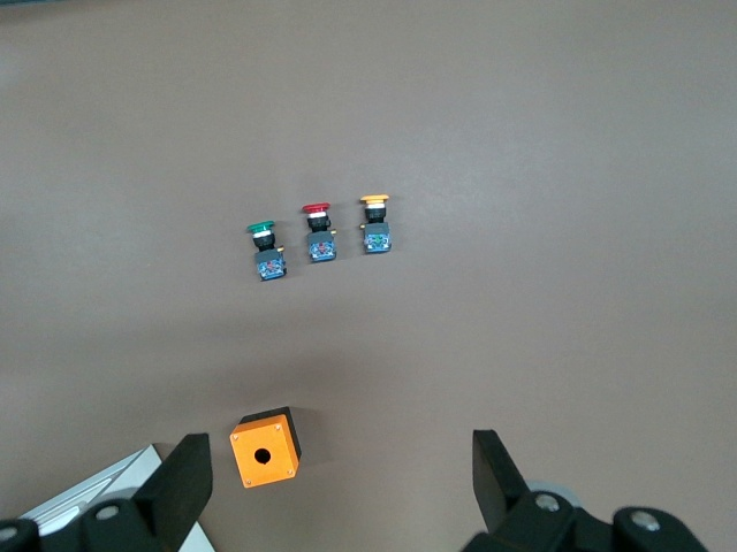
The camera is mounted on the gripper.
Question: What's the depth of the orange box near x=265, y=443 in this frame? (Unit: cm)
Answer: I'd estimate 60.2 centimeters.

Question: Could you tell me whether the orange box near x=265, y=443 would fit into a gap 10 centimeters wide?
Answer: yes

